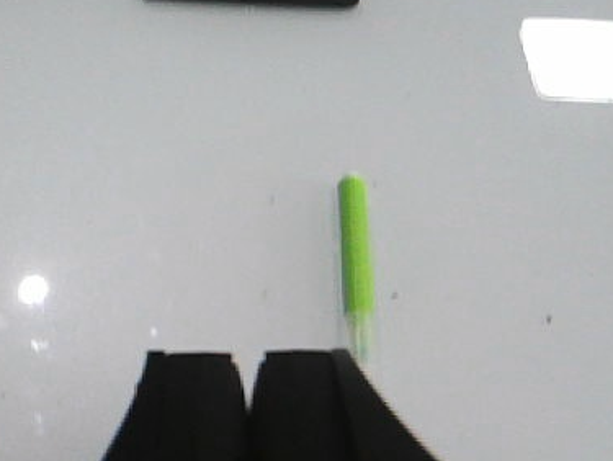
How far away from the viewer does point column 535, row 79 sit?
[A] 0.257 m
[B] 0.556 m
B
In terms of distance to the camera, which is greater: point column 62, row 53 or point column 193, row 358?
[A] point column 62, row 53
[B] point column 193, row 358
A
Find the depth of point column 424, row 246.
[A] 0.468 m
[B] 0.231 m
[C] 1.924 m
[D] 0.949 m
A
Based on this photo, what's the distance between point column 342, row 22 and point column 535, row 79?
[A] 0.138 m
[B] 0.082 m
[C] 0.029 m
[D] 0.049 m
A
Given point column 497, row 35 and point column 344, row 301, return the one closer to the camera.
[A] point column 497, row 35
[B] point column 344, row 301
B
Please tell me the depth of point column 342, row 22 as seen from the camera.
[A] 0.173 m
[B] 0.577 m
[C] 0.095 m
[D] 0.316 m
B
